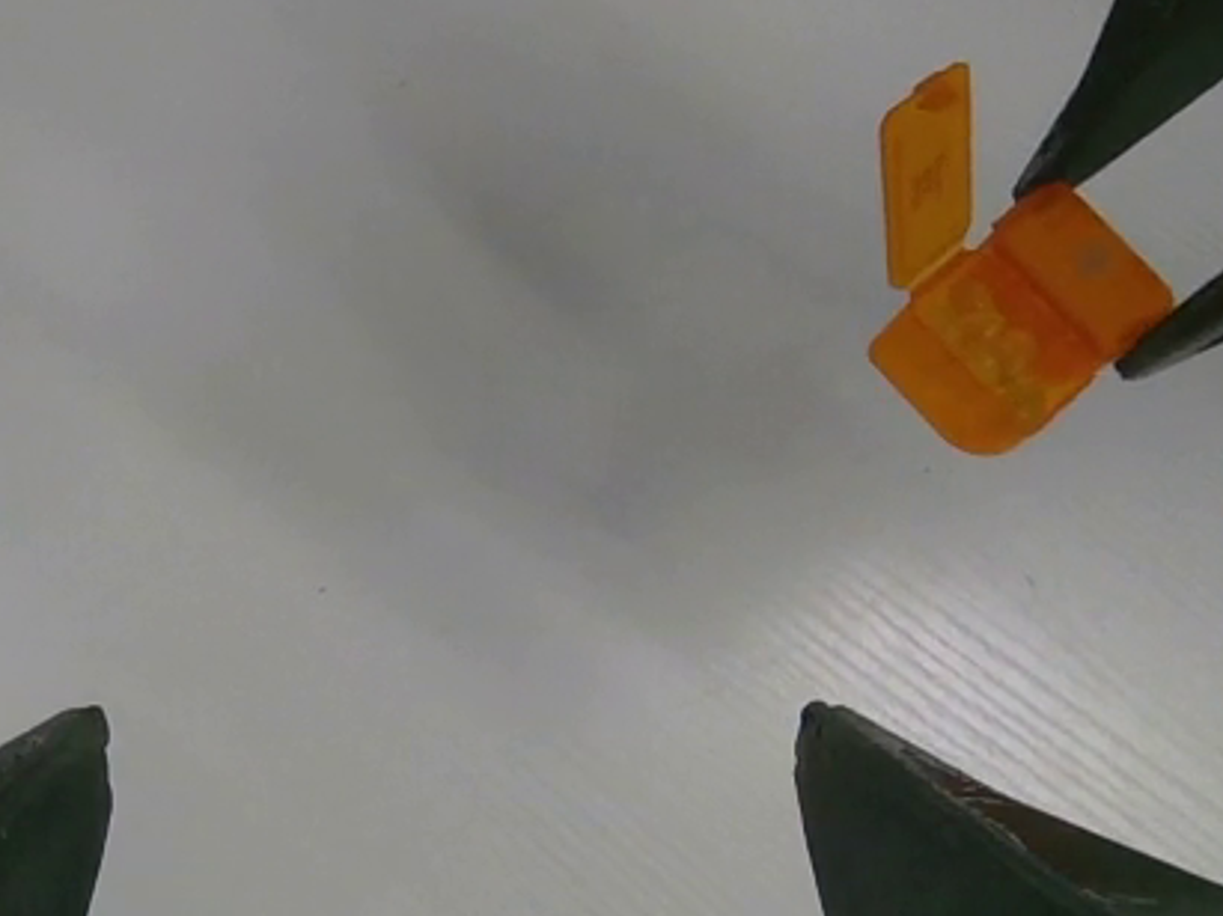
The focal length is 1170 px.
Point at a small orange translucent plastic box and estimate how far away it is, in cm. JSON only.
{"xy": [1010, 322], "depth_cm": 24.9}
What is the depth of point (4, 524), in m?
0.353
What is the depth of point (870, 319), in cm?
36.9
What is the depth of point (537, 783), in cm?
34.5
